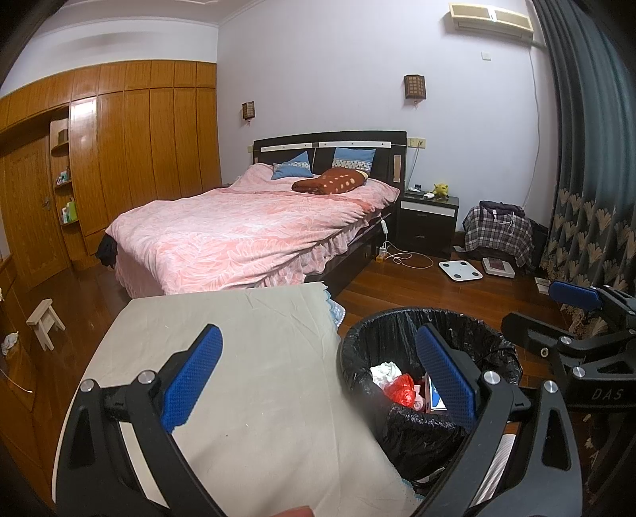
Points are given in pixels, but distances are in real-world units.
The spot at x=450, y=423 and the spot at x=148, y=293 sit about 121.4cm from each other.
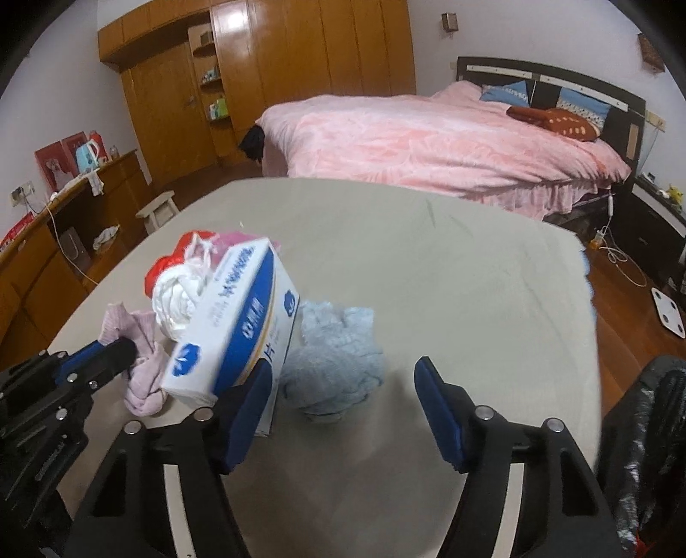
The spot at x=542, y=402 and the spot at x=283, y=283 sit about 18.0cm from each other.
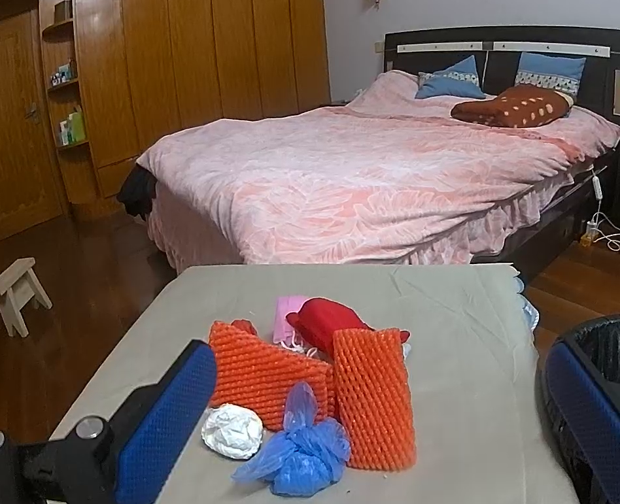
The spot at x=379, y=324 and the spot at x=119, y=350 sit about 39.1cm from each other.
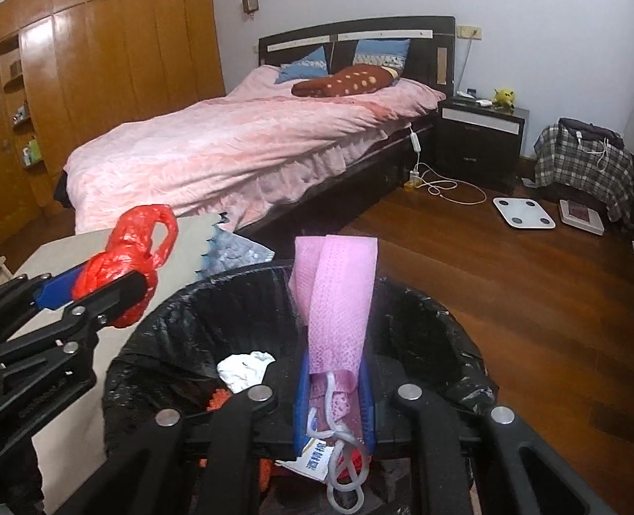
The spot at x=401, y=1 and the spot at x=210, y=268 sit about 222.8cm from each other.
